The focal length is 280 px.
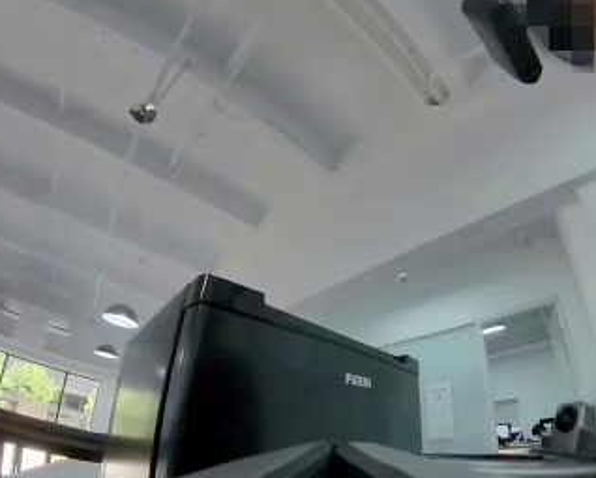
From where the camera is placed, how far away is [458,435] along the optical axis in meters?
2.448

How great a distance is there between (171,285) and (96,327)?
2784 mm

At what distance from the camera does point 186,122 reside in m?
3.054

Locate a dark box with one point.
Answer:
(267, 387)

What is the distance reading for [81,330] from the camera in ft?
20.082

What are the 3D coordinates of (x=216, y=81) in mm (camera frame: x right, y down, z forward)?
(-735, -1426, 2490)

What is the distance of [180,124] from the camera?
10.081 ft

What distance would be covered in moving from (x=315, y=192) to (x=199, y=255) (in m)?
2.698

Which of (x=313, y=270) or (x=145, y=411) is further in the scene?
(x=313, y=270)

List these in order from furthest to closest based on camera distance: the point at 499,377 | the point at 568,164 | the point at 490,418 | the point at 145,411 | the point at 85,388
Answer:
the point at 85,388
the point at 499,377
the point at 490,418
the point at 568,164
the point at 145,411

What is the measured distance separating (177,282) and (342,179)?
155.03 inches

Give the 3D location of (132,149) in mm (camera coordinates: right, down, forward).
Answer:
(-1496, -862, 2477)

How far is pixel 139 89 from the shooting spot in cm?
271.8

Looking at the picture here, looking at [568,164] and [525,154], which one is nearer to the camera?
[568,164]

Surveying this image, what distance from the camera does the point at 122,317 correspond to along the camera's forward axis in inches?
144.66

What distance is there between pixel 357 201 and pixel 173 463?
2.496 meters

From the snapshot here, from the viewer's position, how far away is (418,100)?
2269 mm

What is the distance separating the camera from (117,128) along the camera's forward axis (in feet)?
10.146
